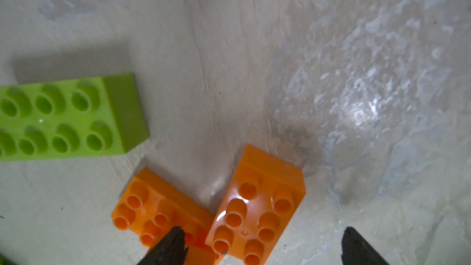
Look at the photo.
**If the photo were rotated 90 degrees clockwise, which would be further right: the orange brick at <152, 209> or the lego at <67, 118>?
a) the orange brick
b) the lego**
b

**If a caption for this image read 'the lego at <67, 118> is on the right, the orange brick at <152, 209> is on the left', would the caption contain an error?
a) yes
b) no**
a

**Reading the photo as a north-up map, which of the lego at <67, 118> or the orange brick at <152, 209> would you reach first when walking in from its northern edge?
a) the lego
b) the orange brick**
a

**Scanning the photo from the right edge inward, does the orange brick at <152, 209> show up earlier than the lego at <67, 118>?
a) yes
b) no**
a

